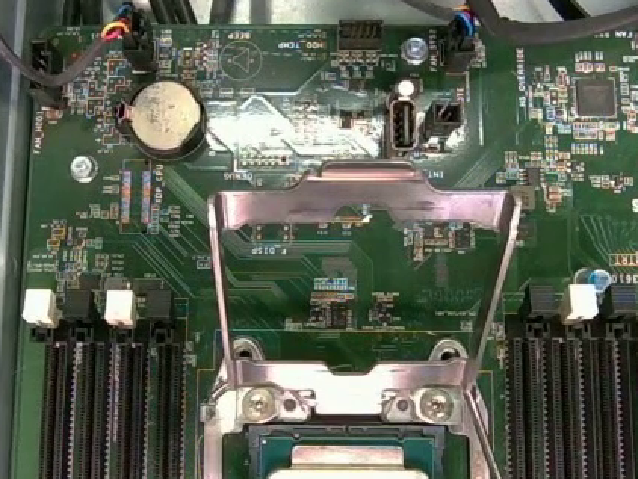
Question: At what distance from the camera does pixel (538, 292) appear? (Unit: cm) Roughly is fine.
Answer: Depth: 15 centimeters.

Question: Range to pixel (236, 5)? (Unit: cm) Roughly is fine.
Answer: Roughly 19 centimeters.

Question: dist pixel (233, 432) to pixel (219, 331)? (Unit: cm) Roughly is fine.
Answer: ~3 centimeters

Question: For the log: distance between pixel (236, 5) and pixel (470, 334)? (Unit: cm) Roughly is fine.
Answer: Somewhere around 13 centimeters.

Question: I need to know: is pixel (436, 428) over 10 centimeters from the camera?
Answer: yes

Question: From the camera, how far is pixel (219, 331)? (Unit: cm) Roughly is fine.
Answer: 16 centimeters or so.

